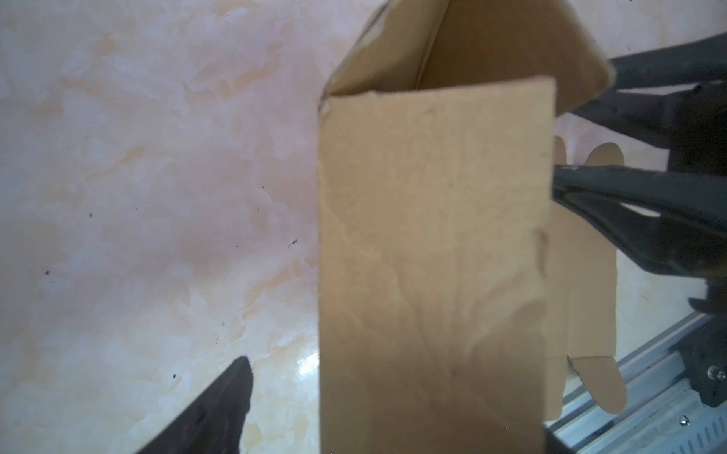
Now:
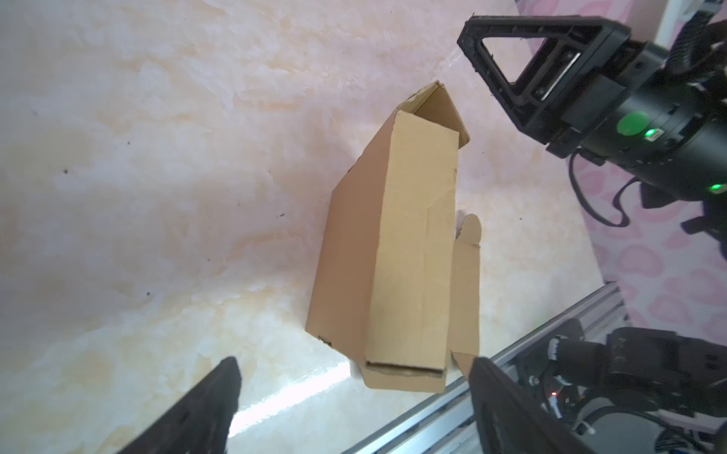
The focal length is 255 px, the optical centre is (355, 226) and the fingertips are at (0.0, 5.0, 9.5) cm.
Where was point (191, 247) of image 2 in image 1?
[199, 316]
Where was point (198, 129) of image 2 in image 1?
[157, 162]
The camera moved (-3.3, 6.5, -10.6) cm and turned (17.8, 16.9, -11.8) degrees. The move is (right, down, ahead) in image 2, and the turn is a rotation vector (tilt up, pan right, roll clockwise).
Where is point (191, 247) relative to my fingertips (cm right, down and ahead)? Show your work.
In image 1: (199, 316)
Lens distortion: small
With the camera's turn undone = (199, 316) rotated by (-17.8, -16.9, 11.8) degrees = (-21, 405)
Disparity in x = -21 - 191 = -212 px
Pixels from centre = -21 - 355 = -376 px
Depth = (focal length · move right - pixels from centre · move ahead) / disparity = (255 · (-3.3) - (-376) · (-10.6)) / (-212) = (-841.5 - 3985.6) / (-212) = -4827.1 / (-212) = 22.8 cm
Right of the camera = (x - centre x) · depth / focal length = (191 - 355) · 22.8 / 255 = -14.7 cm
Down from the camera = (y - centre y) · depth / focal length = (247 - 226) · 22.8 / 255 = 1.9 cm
Offset = (right, down, depth) - fingertips = (-14.7, 1.9, 22.8) - (0.0, 5.0, 9.5) = (-14.7, -3.1, 13.3) cm
Between the fingers? no
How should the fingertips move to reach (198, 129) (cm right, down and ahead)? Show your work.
In image 1: (157, 162)
Lens distortion: small
With the camera's turn undone = (157, 162) rotated by (-17.8, -16.9, 11.8) degrees = (34, 177)
Disparity in x = 34 - 198 = -164 px
Pixels from centre = 34 - 355 = -321 px
Depth = (focal length · move right - pixels from centre · move ahead) / disparity = (255 · (-3.3) - (-321) · (-10.6)) / (-164) = (-841.5 - 3402.6) / (-164) = -4244.1 / (-164) = 25.9 cm
Right of the camera ≈ -16.0 cm
Down from the camera ≈ -9.3 cm
Offset = (right, down, depth) - fingertips = (-16.0, -9.3, 25.9) - (0.0, 5.0, 9.5) = (-16.0, -14.3, 16.4) cm
Between the fingers? no
